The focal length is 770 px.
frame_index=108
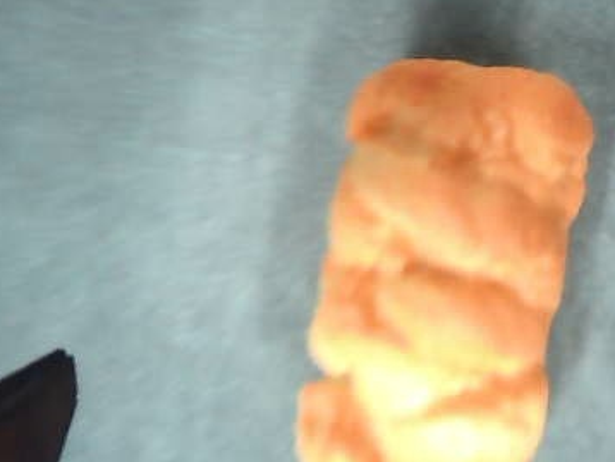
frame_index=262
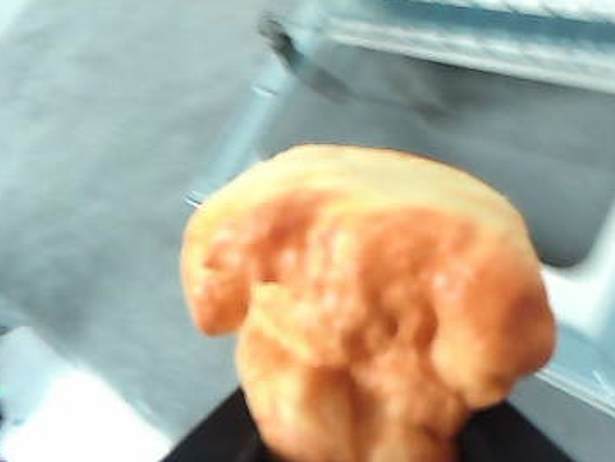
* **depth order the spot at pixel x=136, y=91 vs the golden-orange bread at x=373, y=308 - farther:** the spot at pixel x=136, y=91
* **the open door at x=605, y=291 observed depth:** 30.8 centimetres
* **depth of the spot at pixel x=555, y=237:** 37.3 centimetres
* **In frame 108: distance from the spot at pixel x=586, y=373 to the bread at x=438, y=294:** 6.1 centimetres
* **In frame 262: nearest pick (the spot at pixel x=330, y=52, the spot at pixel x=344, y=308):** the spot at pixel x=344, y=308
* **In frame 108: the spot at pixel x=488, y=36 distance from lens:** 19.4 centimetres
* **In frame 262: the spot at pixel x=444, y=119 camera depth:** 44.5 centimetres
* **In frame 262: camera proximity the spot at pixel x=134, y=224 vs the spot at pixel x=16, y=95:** the spot at pixel x=134, y=224
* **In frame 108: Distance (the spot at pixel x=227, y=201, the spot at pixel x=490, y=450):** 10.1 centimetres
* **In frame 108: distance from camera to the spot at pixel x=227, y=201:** 22.2 centimetres
